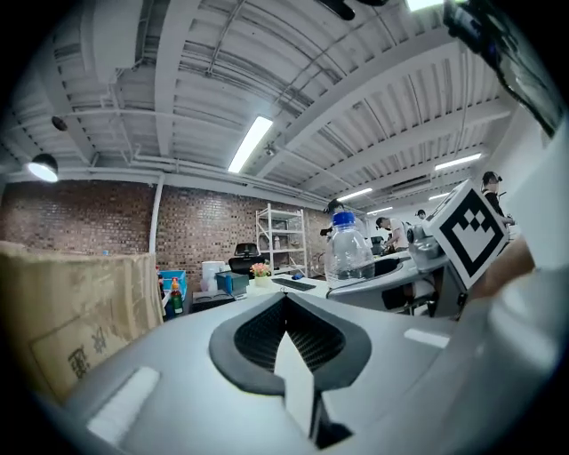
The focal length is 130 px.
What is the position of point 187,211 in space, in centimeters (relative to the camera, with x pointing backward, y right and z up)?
(-227.5, -188.2, 30.5)

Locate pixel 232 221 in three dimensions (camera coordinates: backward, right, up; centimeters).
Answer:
(-283.4, -112.8, 12.9)

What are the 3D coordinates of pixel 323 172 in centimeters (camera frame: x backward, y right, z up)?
(-328.5, 102.7, 143.4)

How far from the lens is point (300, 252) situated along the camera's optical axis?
379.2 cm

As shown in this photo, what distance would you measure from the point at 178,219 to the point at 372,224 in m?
6.813

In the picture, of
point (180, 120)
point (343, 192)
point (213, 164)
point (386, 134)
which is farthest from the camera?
point (343, 192)

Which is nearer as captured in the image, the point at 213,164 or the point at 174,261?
the point at 174,261

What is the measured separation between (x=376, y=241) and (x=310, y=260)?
6.433 ft

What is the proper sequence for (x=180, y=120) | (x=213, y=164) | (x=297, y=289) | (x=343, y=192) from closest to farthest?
1. (x=297, y=289)
2. (x=180, y=120)
3. (x=213, y=164)
4. (x=343, y=192)

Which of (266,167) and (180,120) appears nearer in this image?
(180,120)

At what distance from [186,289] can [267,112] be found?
91.68 inches

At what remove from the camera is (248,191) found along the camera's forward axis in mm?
3168

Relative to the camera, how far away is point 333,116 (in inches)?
53.62

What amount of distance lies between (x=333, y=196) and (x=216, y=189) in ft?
13.384

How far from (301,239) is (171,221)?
127.47 inches

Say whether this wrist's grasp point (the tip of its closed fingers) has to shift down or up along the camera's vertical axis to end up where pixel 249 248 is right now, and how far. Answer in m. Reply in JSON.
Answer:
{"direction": "down", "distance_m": 0.233}

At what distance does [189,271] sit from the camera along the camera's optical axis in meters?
2.140

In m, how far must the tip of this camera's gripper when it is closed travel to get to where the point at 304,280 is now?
1.136

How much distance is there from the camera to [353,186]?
4.127 m

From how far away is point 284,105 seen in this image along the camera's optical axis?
1.475 metres

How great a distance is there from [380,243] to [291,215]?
2.386m

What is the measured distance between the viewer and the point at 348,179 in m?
3.736

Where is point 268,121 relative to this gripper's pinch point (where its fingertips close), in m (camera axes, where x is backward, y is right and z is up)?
(-1.086, -0.166, 1.181)

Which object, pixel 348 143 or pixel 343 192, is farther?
pixel 343 192

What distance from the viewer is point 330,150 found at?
8.137ft

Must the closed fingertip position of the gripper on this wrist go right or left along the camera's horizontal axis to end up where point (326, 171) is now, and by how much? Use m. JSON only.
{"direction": "right", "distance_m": 0.879}

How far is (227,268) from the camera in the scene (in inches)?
87.74
